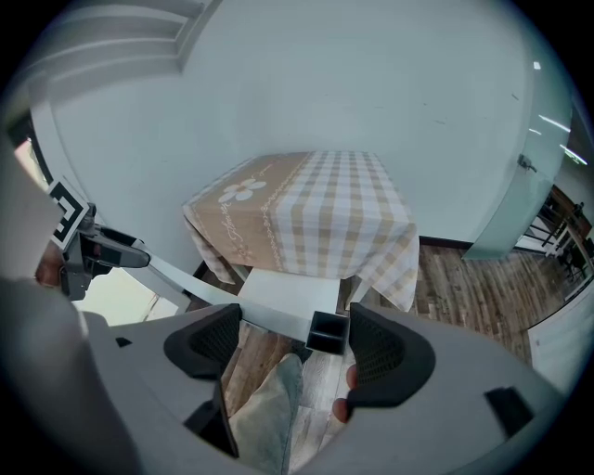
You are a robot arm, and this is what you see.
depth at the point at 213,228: 494 millimetres
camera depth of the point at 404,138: 583 millimetres
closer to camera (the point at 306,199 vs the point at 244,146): the point at 306,199
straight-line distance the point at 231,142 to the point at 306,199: 920 millimetres
